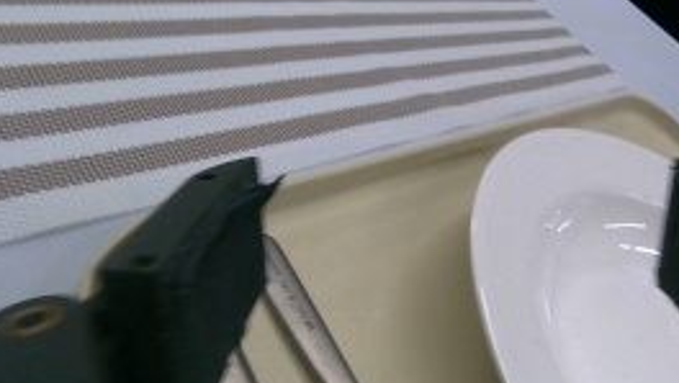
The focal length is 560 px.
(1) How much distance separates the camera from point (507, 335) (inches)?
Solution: approx. 6.1 in
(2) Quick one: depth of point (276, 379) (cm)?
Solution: approx. 16.1 cm
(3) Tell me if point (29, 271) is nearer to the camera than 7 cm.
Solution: no
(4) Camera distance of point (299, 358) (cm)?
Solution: approx. 16.8 cm
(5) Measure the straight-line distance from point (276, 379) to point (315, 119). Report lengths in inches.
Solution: approx. 4.7 in
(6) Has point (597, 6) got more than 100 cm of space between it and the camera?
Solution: no
